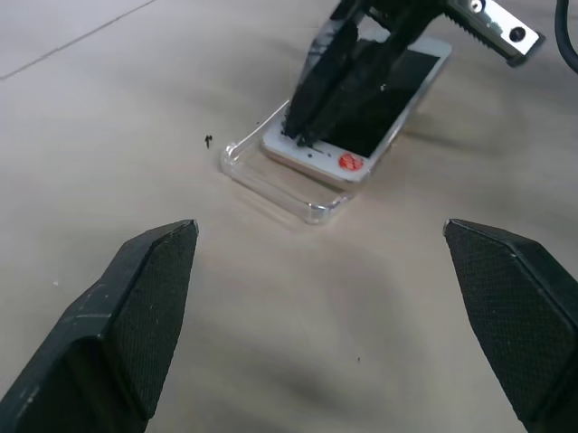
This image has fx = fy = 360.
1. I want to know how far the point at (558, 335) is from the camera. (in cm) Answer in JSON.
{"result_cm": 5.8}
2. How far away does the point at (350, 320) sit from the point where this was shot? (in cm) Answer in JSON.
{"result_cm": 12.3}
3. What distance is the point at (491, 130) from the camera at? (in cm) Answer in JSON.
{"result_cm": 18.6}
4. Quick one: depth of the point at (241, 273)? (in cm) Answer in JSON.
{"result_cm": 13.4}
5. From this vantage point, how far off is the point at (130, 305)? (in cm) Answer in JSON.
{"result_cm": 6.2}
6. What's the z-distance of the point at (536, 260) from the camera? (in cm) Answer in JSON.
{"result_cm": 6.8}
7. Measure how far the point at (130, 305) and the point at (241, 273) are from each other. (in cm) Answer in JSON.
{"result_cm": 7.4}
